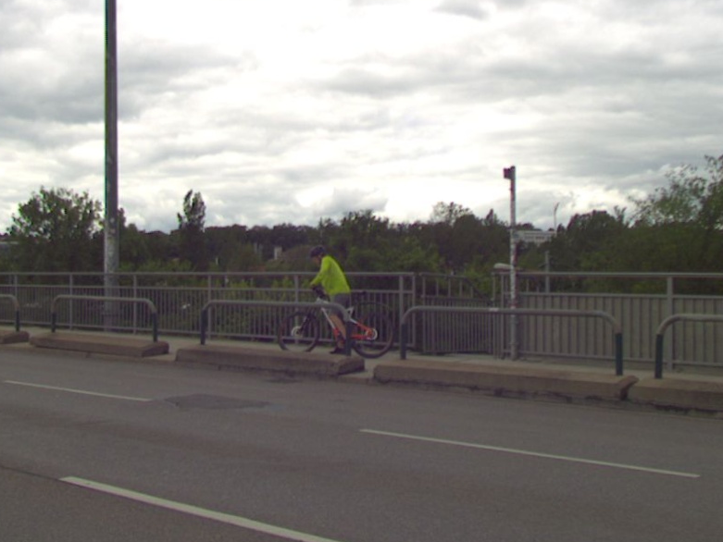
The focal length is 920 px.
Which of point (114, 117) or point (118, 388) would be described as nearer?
point (118, 388)

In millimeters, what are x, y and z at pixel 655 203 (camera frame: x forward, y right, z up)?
(54791, 16697, 3823)

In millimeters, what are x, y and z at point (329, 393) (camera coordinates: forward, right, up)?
(11597, -426, -1486)

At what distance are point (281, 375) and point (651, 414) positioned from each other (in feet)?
17.1

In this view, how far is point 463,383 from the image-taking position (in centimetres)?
1148

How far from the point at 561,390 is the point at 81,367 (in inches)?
307

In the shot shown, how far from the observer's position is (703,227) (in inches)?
2135

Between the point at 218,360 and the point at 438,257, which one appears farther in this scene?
the point at 438,257

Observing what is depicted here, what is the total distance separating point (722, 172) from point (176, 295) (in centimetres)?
4081

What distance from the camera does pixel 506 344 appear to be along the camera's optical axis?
1457 centimetres

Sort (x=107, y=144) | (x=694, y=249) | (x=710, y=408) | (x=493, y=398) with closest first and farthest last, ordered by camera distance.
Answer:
(x=710, y=408) < (x=493, y=398) < (x=107, y=144) < (x=694, y=249)

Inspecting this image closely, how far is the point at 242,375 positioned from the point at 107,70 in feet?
33.5

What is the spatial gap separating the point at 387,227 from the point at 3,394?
20433 mm

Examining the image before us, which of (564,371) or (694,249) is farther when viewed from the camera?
(694,249)

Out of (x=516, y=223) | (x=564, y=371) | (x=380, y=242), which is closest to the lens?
(x=564, y=371)

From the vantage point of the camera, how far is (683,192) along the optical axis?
5485 centimetres

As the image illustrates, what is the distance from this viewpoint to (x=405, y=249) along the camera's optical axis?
34.8m

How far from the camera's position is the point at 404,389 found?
38.8ft

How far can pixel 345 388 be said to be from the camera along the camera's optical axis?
12088 mm

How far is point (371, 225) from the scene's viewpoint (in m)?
31.1

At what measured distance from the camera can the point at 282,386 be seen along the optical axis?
12241mm

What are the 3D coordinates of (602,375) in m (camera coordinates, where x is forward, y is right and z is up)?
(12.80, 3.19, -1.36)

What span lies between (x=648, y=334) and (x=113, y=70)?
13373 mm
